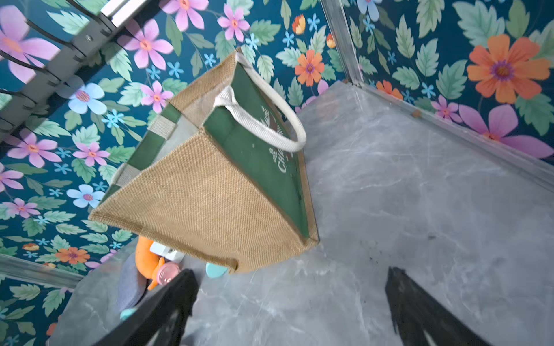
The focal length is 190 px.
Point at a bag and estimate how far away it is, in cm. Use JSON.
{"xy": [208, 190], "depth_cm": 19.4}
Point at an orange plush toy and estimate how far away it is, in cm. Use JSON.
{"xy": [149, 262], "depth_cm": 46.6}
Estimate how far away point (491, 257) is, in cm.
20.2
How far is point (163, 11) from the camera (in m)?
0.391
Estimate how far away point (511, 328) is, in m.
0.171
